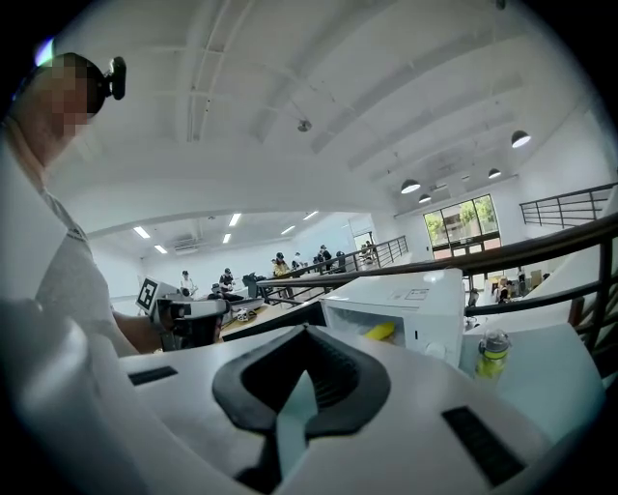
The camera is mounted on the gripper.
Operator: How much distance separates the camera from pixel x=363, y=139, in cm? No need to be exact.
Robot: Around 301 cm.
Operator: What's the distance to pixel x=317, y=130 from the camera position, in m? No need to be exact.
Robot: Around 2.59 m.
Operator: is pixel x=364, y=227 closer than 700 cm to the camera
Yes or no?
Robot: Yes.
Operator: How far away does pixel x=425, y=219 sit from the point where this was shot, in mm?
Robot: Around 5544 mm.
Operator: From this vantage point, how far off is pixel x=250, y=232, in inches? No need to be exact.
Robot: Around 232 in.
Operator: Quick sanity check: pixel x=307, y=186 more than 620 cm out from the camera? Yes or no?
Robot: No.
